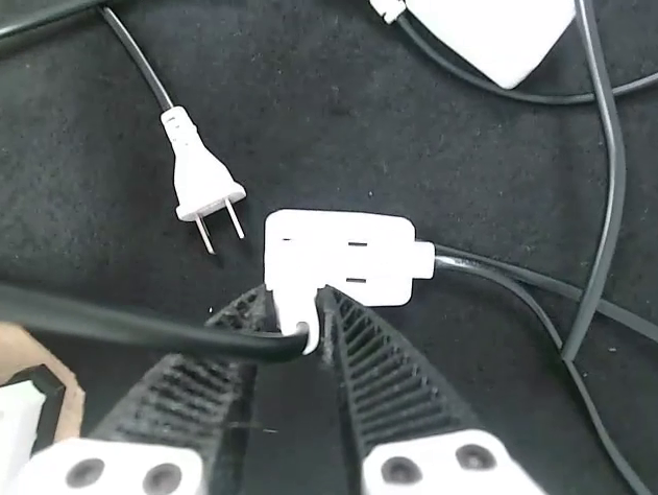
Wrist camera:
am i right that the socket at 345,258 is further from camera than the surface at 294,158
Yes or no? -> No
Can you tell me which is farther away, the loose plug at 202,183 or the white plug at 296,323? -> The loose plug
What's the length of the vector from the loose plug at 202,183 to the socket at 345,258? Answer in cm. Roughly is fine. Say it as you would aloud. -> Six centimetres
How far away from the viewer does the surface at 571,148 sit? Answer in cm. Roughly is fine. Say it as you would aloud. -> Seventeen centimetres
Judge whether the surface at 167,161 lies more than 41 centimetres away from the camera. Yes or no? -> No
